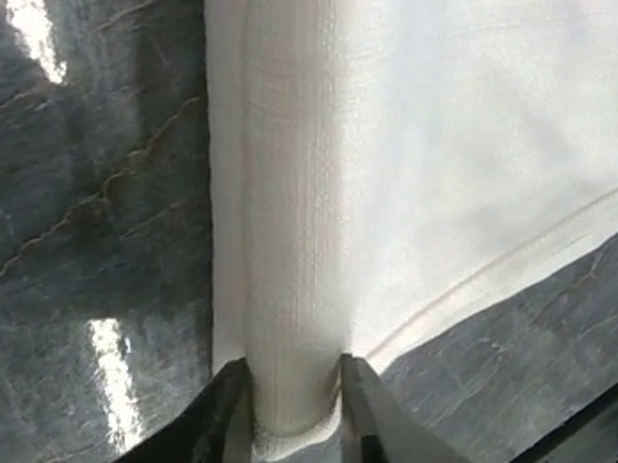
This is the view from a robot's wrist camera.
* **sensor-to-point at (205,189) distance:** 138 millimeters.
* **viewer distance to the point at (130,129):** 121 millimeters.
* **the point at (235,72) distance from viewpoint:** 123 millimeters.
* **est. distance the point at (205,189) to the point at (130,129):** 22 millimeters.
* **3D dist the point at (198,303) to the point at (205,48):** 56 millimeters.
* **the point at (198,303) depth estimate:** 153 millimeters.
